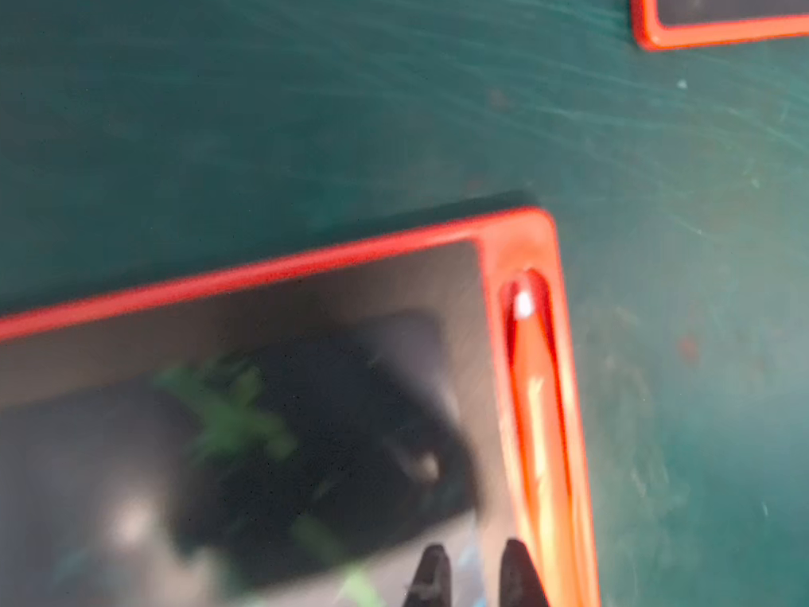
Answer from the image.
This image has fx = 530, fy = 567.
Prompt: What three-part shift, in the hand's frame, reaches the red stylus located at (534, 433) in centimetres?
Response: To bring the fingertips to the red stylus located at (534, 433), the gripper must move 1.2 cm right, 0.6 cm up and 1.9 cm forward.

